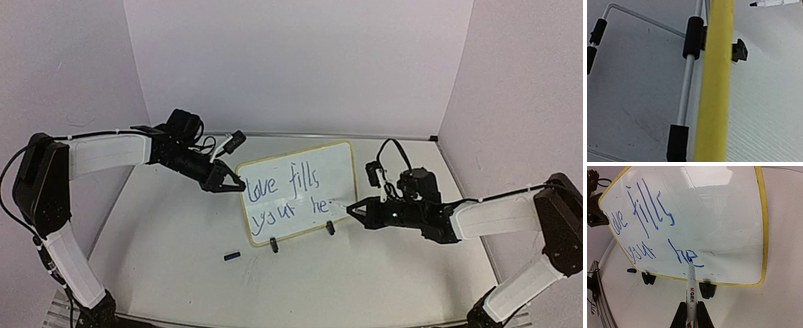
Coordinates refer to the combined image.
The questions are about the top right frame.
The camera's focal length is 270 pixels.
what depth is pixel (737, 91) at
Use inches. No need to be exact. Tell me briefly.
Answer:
The distance from the camera to pixel (737, 91) is 12 in.
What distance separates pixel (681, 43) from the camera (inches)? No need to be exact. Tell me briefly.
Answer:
The photo places pixel (681, 43) at a depth of 12 in.
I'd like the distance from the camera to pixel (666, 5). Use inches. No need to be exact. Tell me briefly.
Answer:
In camera coordinates, pixel (666, 5) has a depth of 13 in.
